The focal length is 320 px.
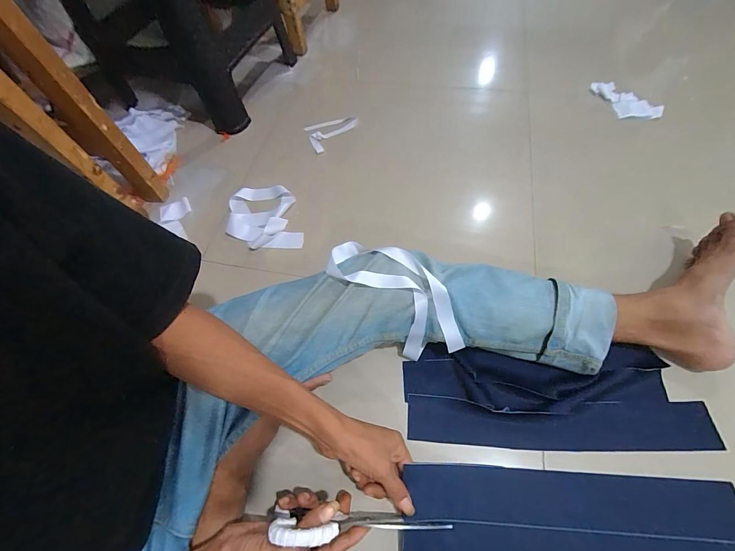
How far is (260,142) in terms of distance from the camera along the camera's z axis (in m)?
0.826

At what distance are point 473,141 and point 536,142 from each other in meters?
0.186

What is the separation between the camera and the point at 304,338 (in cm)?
41.1

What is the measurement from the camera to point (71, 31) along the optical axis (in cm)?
76.0

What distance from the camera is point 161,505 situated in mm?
345

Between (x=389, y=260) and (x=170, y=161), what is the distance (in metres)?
0.645

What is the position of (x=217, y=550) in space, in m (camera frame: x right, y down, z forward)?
(-0.150, 0.275, 0.322)

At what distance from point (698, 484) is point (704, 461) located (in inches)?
1.24

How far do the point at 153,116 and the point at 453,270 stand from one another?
90.3 cm

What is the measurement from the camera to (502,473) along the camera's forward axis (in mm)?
409

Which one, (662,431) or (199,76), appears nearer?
(662,431)

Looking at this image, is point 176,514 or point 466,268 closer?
point 176,514

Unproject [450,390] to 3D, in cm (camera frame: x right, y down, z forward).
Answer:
(11.8, 16.3, 45.6)

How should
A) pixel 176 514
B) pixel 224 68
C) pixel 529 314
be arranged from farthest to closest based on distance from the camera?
pixel 224 68, pixel 529 314, pixel 176 514

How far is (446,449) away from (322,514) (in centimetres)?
17.6

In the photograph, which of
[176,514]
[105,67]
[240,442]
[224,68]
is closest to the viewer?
[176,514]

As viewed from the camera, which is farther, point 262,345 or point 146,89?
point 146,89

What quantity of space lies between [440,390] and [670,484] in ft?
0.963

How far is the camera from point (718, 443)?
0.421 meters

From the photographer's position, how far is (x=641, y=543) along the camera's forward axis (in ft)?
1.223

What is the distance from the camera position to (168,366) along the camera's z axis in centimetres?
34.5

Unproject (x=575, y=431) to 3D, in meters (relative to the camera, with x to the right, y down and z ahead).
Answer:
(0.272, 0.205, 0.423)

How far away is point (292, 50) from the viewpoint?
94.6 centimetres
